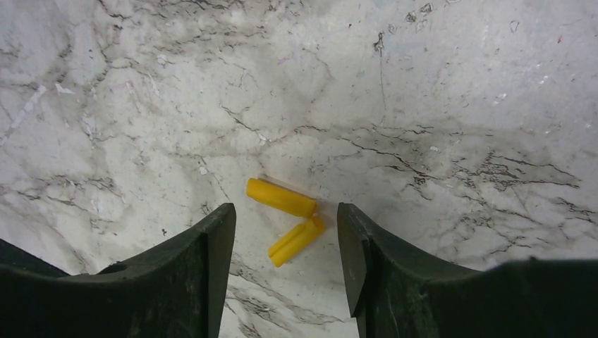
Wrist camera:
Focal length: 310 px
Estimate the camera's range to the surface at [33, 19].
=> Approx. 0.216 metres.
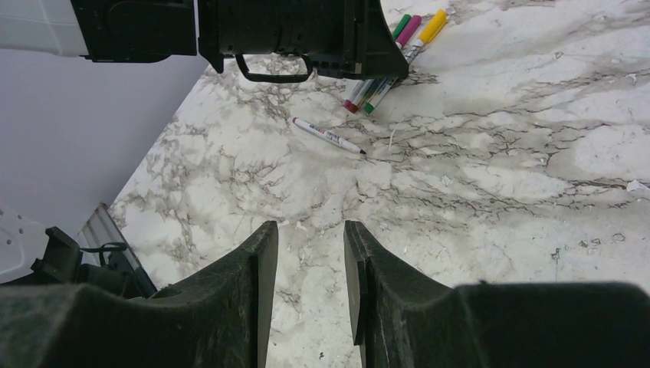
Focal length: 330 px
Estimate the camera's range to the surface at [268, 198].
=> Approx. 0.408 metres.
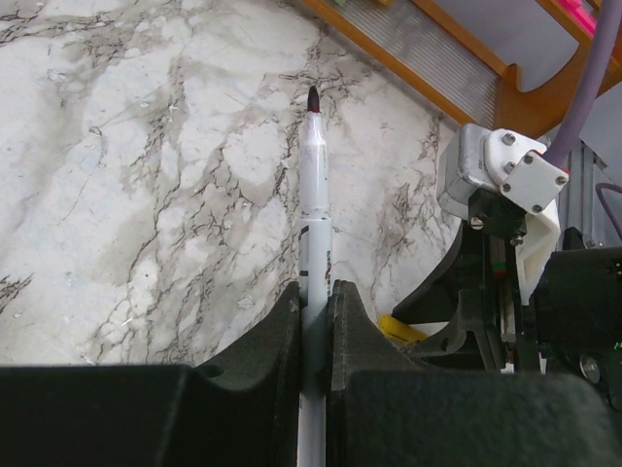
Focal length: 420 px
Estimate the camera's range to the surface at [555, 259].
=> Approx. 0.218 metres.
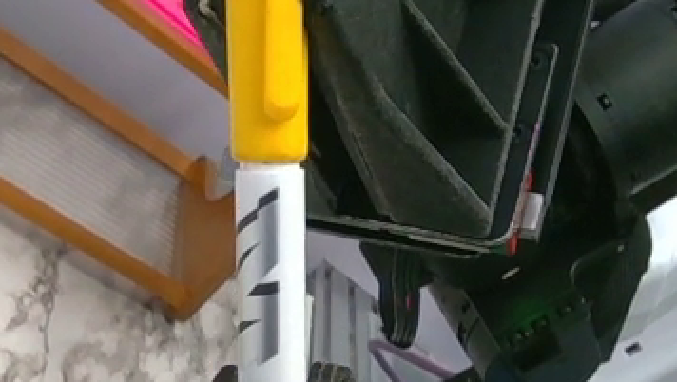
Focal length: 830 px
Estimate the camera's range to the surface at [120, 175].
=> Approx. 0.613 metres.
